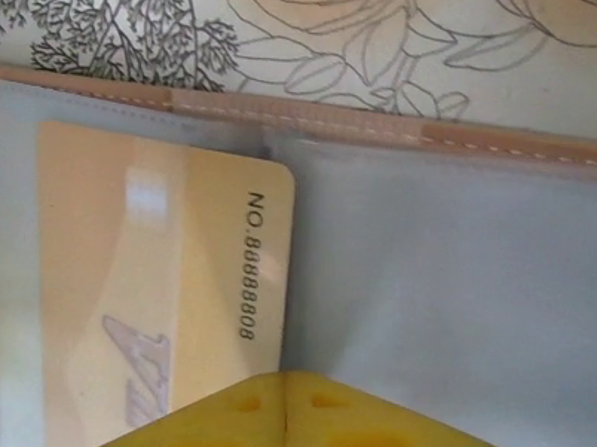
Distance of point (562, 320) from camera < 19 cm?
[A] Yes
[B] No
A
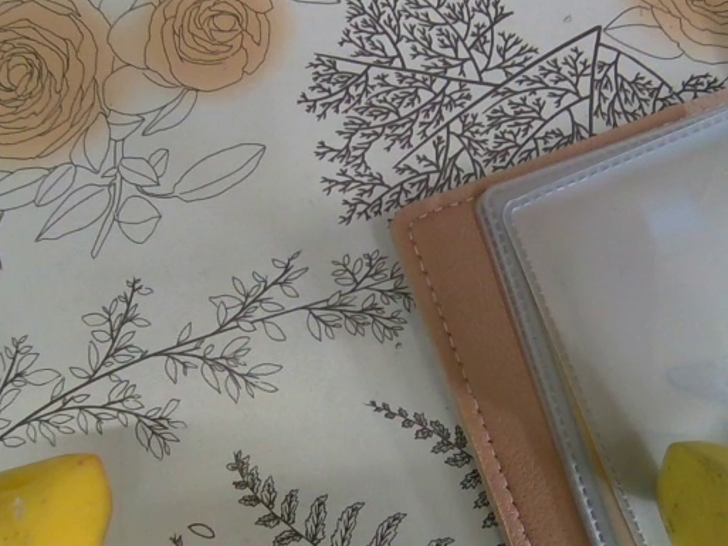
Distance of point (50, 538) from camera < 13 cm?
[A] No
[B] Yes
B
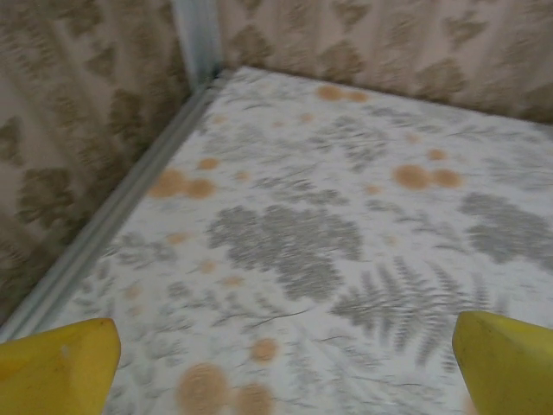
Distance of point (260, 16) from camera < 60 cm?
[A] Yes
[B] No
A
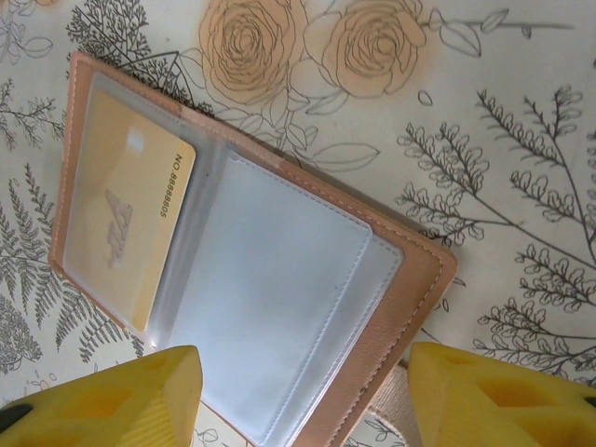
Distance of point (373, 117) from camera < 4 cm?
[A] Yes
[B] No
B
